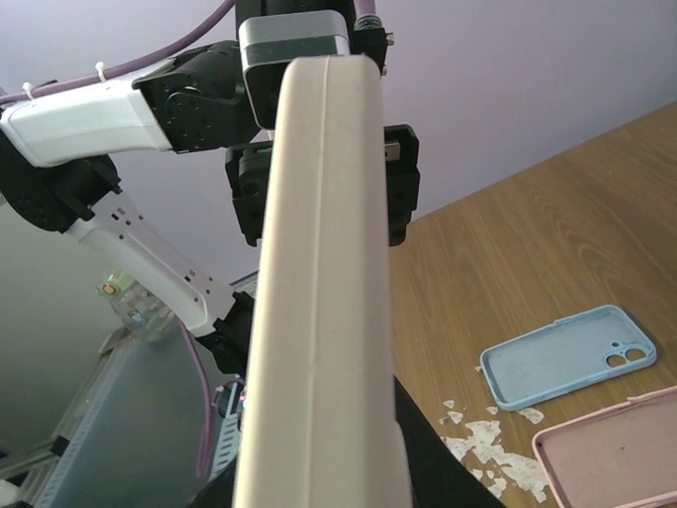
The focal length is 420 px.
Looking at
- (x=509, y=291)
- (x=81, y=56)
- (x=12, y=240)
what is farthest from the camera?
(x=12, y=240)

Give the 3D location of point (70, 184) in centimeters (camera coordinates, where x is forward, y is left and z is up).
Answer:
(41.4, 27.2, 7.2)

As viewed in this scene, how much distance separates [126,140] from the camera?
0.333m

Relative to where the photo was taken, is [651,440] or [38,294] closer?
[651,440]

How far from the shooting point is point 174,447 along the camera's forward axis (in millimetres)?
614

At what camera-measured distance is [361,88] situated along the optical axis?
3.02 inches

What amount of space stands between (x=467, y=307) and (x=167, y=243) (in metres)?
0.381

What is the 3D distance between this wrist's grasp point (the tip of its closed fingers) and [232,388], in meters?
0.606

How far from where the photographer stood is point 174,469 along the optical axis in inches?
22.81

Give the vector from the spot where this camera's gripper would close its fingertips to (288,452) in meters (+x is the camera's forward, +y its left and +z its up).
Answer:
(-0.050, 0.006, 0.011)

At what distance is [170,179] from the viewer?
76.5 centimetres

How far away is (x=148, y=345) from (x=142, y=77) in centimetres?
74.0

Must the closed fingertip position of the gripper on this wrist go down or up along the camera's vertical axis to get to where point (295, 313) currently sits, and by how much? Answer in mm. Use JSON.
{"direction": "up", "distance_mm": 25}

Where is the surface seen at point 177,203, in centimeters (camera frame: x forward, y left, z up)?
(79.4, 31.3, 10.0)

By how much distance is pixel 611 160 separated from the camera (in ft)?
1.987

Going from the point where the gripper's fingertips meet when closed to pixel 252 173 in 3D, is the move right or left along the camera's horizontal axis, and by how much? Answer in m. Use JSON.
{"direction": "left", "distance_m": 0.043}

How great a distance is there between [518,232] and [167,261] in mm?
472

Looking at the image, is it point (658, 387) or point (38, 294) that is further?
point (38, 294)

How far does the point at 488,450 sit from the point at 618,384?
0.133 m

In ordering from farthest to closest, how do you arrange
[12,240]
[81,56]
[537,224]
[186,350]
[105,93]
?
[12,240] → [186,350] → [81,56] → [537,224] → [105,93]

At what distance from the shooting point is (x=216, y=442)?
0.579 m

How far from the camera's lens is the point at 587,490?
1.067ft

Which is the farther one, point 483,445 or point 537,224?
point 537,224

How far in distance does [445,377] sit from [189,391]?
17.76 inches

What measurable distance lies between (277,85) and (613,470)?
378 mm

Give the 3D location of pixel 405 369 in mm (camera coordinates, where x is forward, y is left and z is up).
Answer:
(509, -81, -140)

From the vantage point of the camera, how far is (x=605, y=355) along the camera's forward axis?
1.304ft
